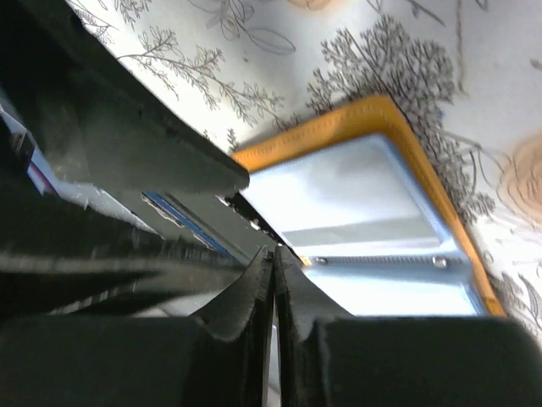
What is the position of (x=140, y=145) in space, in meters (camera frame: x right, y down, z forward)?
(-0.045, -0.020, 0.128)

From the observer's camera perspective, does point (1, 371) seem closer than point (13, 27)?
Yes

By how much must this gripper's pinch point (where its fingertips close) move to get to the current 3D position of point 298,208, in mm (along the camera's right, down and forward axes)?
(12, -18, 33)

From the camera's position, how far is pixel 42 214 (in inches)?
3.12

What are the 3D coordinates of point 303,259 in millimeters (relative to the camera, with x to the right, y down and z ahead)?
(20, 34, 222)

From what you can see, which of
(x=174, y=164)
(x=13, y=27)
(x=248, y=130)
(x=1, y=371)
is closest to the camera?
(x=1, y=371)

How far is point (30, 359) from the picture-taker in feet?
0.104

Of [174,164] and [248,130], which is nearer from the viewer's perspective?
[174,164]

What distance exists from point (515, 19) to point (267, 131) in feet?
0.336

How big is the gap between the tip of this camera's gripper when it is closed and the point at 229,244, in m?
0.127

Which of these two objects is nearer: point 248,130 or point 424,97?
point 424,97

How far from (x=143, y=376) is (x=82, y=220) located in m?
0.067

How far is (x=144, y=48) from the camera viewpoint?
0.592ft

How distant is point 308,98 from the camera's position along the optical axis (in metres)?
0.144

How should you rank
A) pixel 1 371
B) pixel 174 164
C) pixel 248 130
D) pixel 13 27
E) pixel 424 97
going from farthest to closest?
pixel 248 130 > pixel 174 164 > pixel 424 97 > pixel 13 27 > pixel 1 371

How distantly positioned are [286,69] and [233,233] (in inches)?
5.60

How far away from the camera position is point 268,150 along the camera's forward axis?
0.170m

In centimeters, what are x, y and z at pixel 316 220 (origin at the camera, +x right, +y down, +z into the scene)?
(2.2, 0.9, 18.0)

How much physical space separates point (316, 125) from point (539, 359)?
0.120 meters

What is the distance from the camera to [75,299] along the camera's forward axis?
0.356 feet

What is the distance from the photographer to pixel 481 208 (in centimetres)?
13.2

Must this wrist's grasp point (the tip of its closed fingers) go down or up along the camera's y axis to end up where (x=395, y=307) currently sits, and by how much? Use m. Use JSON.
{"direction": "down", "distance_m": 0.033}

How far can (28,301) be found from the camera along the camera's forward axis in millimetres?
101

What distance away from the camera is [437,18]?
0.100 m

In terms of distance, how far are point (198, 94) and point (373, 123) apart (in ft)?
0.304

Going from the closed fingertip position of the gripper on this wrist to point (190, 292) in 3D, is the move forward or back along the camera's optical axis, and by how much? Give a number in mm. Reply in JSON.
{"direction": "back", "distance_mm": 19}
